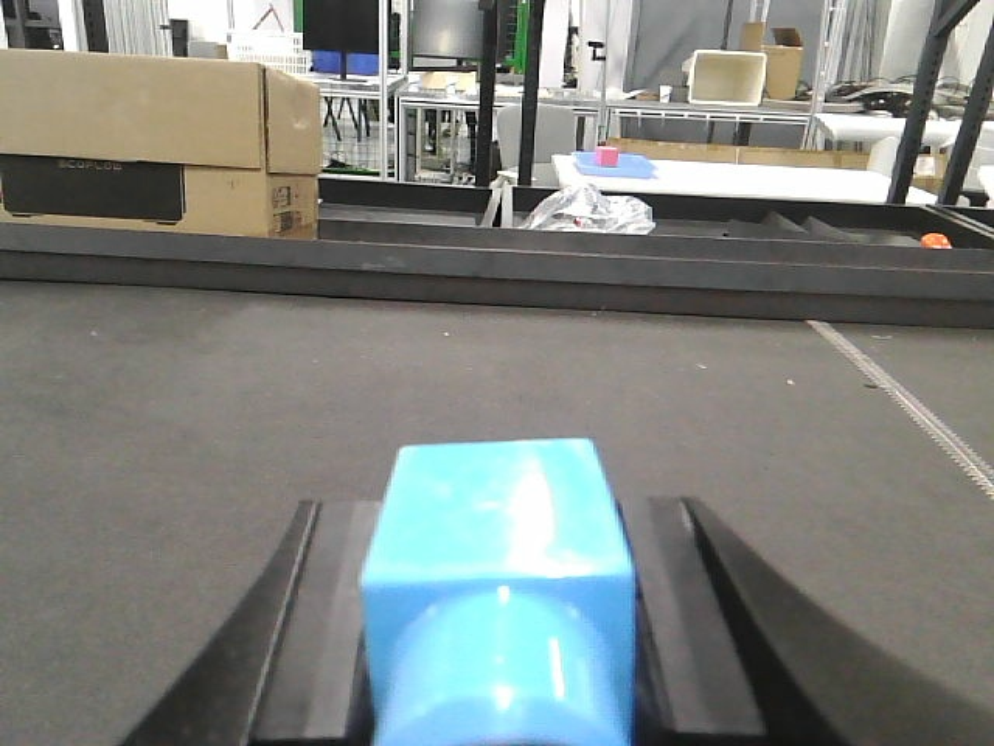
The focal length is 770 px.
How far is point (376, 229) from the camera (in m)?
1.33
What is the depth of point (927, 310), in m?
1.04
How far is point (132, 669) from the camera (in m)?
0.44
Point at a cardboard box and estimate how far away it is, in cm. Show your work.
Position in the image: (115, 140)
Edge pixels: (153, 228), (163, 58)
Size in the image = √((163 - 153)² + (228 - 58)²) = 170 px
Physical size ≈ 22.8 cm
Distance from the camera = focal length · physical size / size in the image = 770 · 22.8 / 170 = 103.3 cm
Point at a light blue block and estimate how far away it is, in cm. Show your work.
Position in the image: (499, 574)
Edge pixels: (362, 592), (634, 592)
Size in the image = 634 - 362 = 272 px
Physical size ≈ 2.9 cm
Distance from the camera = focal length · physical size / size in the image = 770 · 2.9 / 272 = 8.2 cm
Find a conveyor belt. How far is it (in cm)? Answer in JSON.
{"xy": [171, 418], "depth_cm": 71.9}
